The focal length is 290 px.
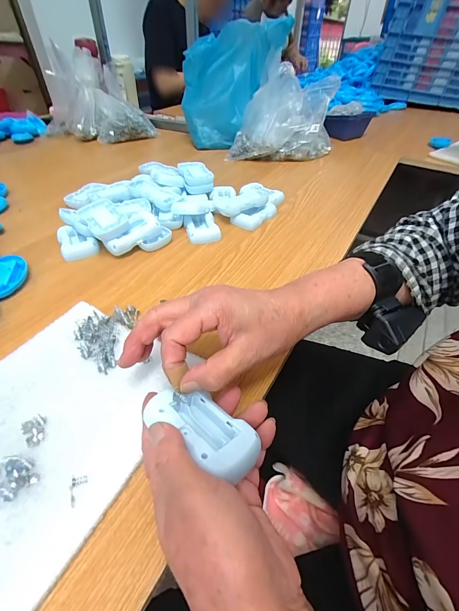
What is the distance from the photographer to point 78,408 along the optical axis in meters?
0.266

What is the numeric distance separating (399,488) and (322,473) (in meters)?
0.372

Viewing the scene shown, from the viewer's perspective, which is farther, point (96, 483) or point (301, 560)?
point (301, 560)

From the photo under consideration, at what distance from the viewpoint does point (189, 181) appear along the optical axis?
0.568 meters

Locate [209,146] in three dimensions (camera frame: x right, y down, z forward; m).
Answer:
(-0.056, -0.454, 0.832)

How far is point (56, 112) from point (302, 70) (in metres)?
1.700

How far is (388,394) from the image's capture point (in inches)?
14.00

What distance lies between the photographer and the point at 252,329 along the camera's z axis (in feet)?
0.730

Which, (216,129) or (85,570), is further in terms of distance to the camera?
(216,129)

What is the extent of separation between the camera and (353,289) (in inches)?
10.45

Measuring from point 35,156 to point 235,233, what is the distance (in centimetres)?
69.9

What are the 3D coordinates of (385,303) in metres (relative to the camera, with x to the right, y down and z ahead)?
(0.153, -0.002, 0.286)

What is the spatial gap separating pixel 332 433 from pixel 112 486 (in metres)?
0.468

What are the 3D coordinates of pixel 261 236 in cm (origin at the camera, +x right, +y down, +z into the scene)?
(5.4, -11.8, 49.6)

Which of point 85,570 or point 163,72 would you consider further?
point 163,72

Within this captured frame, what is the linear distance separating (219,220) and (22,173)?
21.10 inches

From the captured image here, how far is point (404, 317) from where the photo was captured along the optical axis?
0.924 feet

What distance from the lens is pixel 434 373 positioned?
0.784 ft

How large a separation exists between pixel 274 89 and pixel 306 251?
47.7cm

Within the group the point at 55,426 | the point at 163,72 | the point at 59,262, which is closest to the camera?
the point at 55,426

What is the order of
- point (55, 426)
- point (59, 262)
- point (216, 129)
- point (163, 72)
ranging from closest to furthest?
point (55, 426) → point (59, 262) → point (216, 129) → point (163, 72)

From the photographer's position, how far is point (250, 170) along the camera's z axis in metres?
0.746

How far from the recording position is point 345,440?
1.839 ft
